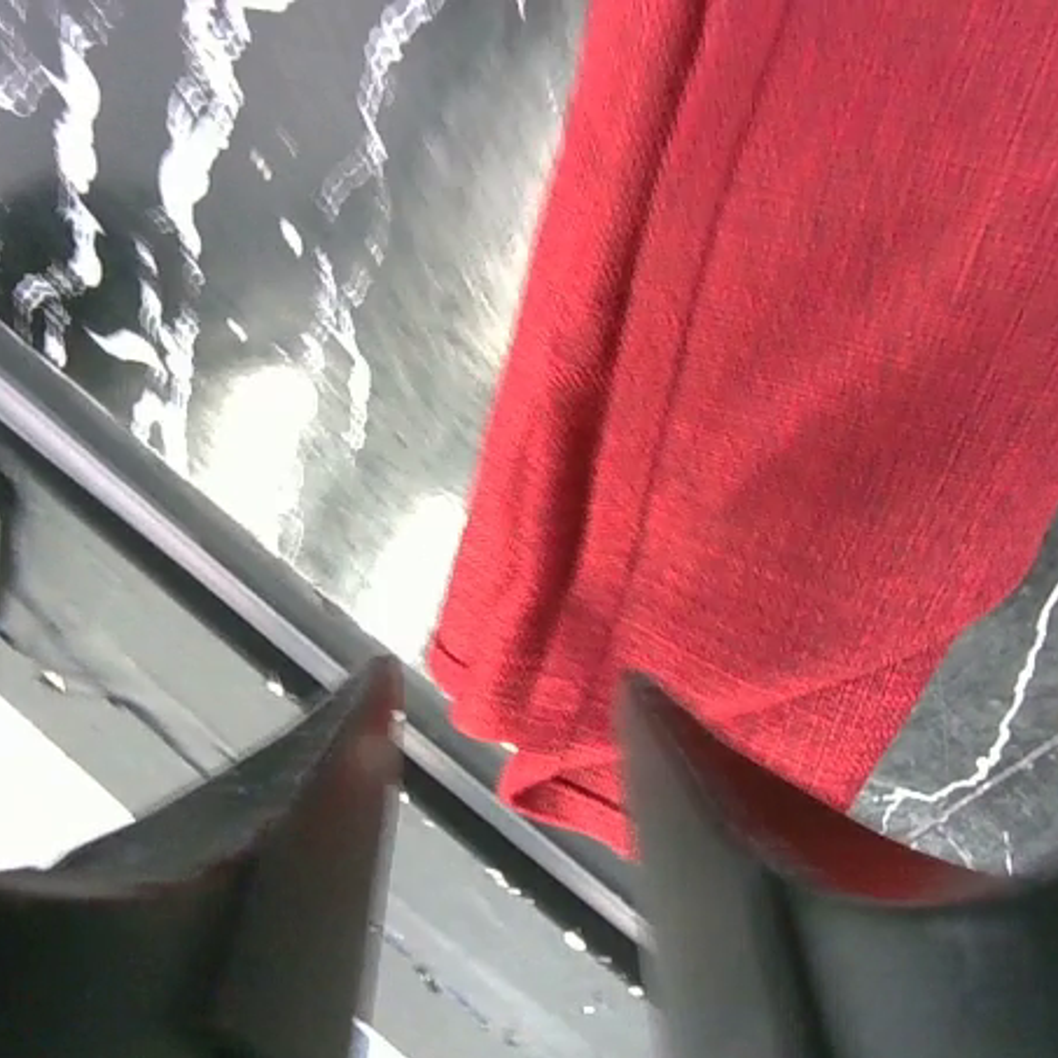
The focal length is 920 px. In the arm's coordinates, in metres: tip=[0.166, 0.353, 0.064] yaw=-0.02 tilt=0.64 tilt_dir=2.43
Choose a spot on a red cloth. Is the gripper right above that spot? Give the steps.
Red cloth: pixel (869, 246)
Spot straight below the gripper: (573, 615)
Gap right in the picture ≈ 0.042 m
Gap up in the picture ≈ 0.068 m
Picture right, in the arm's axes = (cos(yaw), sin(yaw)) = (cos(-0.02), sin(-0.02)) = (1.000, -0.020)
Picture up, in the arm's axes = (-sin(yaw), cos(yaw)) = (0.020, 1.000)
Move = gap right × picture right + gap up × picture up = 0.042 × (1.000, -0.020) + 0.068 × (0.020, 1.000) = (0.043, 0.067) m
Target = tip + move = (0.166, 0.353) + (0.043, 0.067) = (0.209, 0.420) m
Distance to move = √(0.043² + 0.067²) = 0.080 m
Lined up (within 0.02 m)? 0.080 ≥ 0.02, so no
